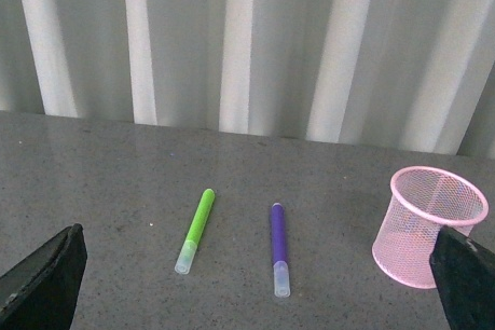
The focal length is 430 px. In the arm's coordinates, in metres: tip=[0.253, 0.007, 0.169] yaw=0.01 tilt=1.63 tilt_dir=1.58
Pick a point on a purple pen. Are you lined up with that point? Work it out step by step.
Purple pen: at (282, 276)
Going straight down, the gripper lands: below the image
Error right in the image ≈ 0.070 m
Error up in the image ≈ 0.256 m
Image right, in the arm's axes = (cos(yaw), sin(yaw)) = (cos(0.01), sin(0.01)) = (1.000, 0.010)
Image up, in the arm's axes = (-sin(yaw), cos(yaw)) = (-0.010, 1.000)
Move = error right * image right + error up * image up = 0.070 * (1.000, 0.010) + 0.256 * (-0.010, 1.000) = (0.067, 0.257) m
New position = tip + move = (0.253, 0.007) + (0.067, 0.257) = (0.320, 0.264) m
Length of the move = sqrt(0.067^2 + 0.257^2) = 0.266 m
Lined up (within 0.02 m)? 0.266 >= 0.02, so no
